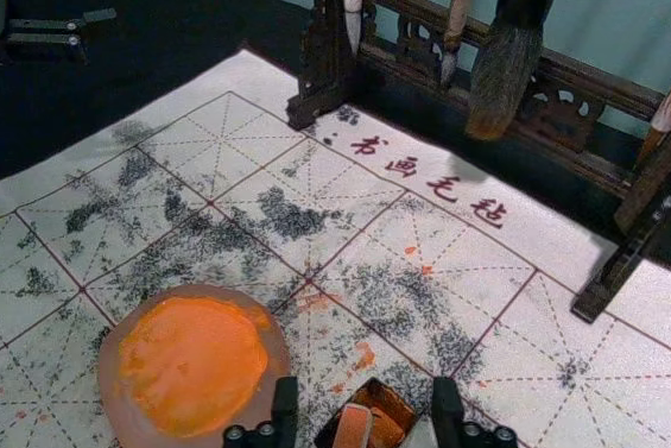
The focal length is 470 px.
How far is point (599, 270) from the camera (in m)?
0.283
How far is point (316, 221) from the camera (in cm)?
31.7
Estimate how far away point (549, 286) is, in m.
0.277
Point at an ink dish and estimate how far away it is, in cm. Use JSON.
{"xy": [122, 403], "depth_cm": 22.7}
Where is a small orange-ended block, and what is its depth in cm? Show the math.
Location: (353, 439)
Edges: (335, 433), (367, 443)
Size in pixels = √((367 - 335)² + (443 - 433)²) = 34 px
Actual size ≈ 1.2 cm
Depth = focal length × actual size / size in pixels = 470 × 1.2 / 34 = 16.6 cm
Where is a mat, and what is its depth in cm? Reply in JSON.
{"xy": [584, 418], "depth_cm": 22.9}
